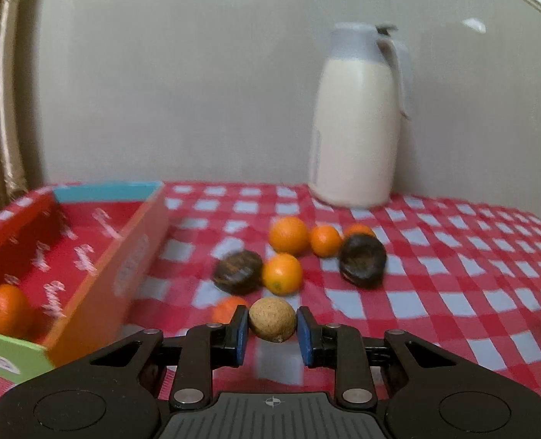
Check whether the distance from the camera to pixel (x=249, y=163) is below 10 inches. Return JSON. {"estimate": false}
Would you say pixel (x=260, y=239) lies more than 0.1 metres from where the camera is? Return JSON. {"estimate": true}
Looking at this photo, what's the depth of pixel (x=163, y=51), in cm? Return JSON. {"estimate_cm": 43.6}
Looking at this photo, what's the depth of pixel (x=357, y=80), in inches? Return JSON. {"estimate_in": 12.8}
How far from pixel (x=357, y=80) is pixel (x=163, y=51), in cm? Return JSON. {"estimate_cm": 35.0}
